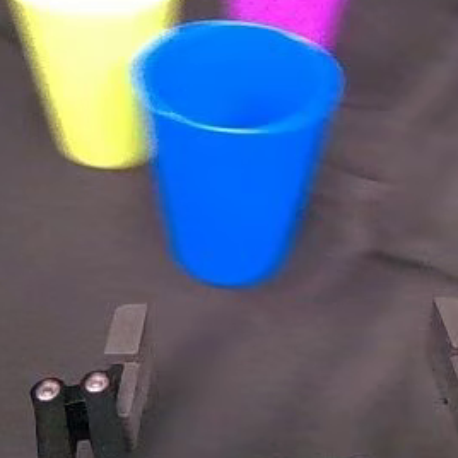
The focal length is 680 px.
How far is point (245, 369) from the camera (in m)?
0.227
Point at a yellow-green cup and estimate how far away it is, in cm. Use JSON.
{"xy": [101, 24], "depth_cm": 24.0}
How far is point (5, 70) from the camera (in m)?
0.352
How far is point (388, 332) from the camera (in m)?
0.242
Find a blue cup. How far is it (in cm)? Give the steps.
Location: (238, 96)
Edges: (178, 260), (256, 24)
Apparent size = √((256 − 178)² + (260 − 24)²) = 249 px
Real size ≈ 9.1 cm
Distance = focal length × real size ÷ apparent size = 680 × 9.1 ÷ 249 = 24.9 cm
